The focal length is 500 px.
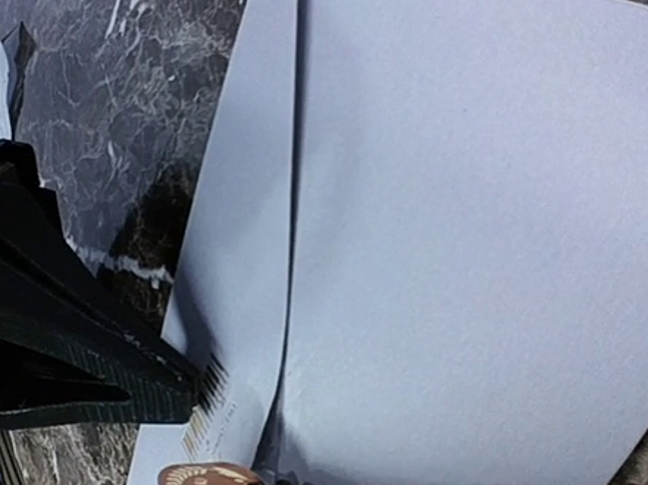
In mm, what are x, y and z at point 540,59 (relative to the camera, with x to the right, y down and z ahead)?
(33, -27, 67)

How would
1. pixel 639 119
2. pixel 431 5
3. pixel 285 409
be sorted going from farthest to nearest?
pixel 285 409 > pixel 431 5 > pixel 639 119

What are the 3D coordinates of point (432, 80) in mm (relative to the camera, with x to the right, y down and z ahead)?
(19, -27, 80)

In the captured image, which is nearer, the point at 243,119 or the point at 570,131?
the point at 570,131

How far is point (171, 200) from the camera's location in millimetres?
137

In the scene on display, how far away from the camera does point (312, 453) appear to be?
0.097 m

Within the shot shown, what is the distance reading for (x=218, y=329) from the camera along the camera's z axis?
0.392ft

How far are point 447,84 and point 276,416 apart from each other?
75 millimetres

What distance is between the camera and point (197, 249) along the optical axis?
0.414ft

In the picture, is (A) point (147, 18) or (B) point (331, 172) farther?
(A) point (147, 18)

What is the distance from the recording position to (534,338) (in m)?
0.068

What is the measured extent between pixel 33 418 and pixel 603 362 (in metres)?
0.138

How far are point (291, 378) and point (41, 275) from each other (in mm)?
66

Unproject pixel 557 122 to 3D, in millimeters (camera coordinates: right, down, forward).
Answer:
(34, -17, 66)

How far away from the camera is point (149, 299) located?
145 millimetres

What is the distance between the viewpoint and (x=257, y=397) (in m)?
0.109

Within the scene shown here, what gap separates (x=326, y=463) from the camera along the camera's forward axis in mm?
95

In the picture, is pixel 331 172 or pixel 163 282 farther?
pixel 163 282

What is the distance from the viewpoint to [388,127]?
87 millimetres

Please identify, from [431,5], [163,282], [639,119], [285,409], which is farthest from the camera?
[163,282]

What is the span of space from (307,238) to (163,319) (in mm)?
62

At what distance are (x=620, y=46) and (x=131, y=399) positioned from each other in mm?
123

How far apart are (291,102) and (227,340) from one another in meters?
0.057
